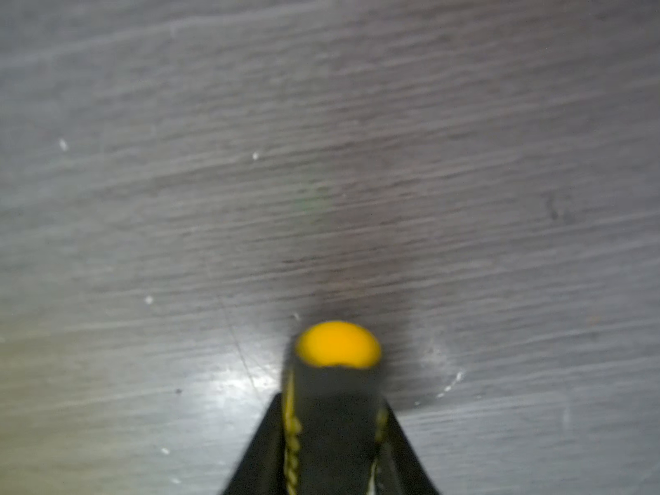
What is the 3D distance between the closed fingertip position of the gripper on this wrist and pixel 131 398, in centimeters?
7.4

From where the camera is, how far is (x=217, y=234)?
83 mm

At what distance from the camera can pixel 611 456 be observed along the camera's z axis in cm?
9.2

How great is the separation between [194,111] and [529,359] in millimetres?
120

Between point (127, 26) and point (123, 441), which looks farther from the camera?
point (123, 441)

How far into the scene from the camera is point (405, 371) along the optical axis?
9.0cm

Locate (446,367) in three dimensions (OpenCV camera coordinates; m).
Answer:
(0.038, 0.037, 0.089)

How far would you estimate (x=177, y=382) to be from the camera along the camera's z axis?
0.098m

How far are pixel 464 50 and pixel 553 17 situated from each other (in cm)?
2.1

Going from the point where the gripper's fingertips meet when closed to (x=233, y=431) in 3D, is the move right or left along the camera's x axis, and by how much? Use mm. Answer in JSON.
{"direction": "left", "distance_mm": 39}

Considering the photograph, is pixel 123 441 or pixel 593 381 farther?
pixel 123 441

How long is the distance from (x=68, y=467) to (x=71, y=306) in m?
0.068

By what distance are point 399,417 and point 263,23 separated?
0.117 metres

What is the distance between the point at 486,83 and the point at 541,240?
0.142 ft

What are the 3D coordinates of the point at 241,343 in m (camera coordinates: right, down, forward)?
(-0.029, 0.029, 0.092)

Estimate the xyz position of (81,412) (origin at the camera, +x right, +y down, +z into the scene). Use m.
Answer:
(-0.089, 0.056, 0.105)

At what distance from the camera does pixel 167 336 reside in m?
0.094

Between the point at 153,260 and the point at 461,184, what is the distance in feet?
0.304

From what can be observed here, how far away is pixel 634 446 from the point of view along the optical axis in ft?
0.295

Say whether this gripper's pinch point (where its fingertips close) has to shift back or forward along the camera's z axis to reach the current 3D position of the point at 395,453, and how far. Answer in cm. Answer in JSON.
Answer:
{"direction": "back", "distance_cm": 2.9}

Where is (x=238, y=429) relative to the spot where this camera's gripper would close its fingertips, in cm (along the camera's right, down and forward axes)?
(-3.6, 1.1, 0.7)

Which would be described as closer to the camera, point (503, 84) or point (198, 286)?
point (503, 84)

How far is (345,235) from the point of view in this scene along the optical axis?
80mm

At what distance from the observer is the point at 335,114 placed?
72mm

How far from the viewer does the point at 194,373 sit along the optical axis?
0.317 ft
